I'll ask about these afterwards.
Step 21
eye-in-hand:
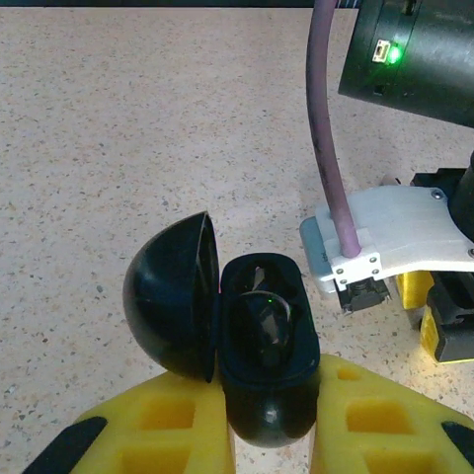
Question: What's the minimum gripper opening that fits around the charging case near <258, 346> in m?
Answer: About 0.045 m, judging by the image.

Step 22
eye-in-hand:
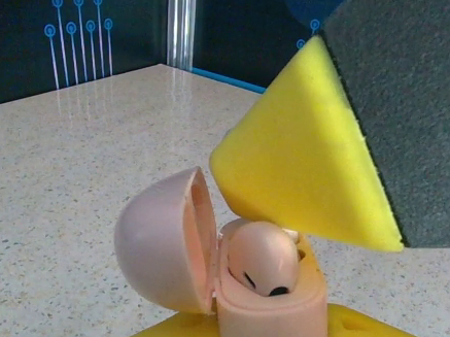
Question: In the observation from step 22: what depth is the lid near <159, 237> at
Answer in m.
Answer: The depth is 0.065 m.

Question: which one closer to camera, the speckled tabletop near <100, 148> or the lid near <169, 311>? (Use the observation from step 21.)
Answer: Should be the lid.

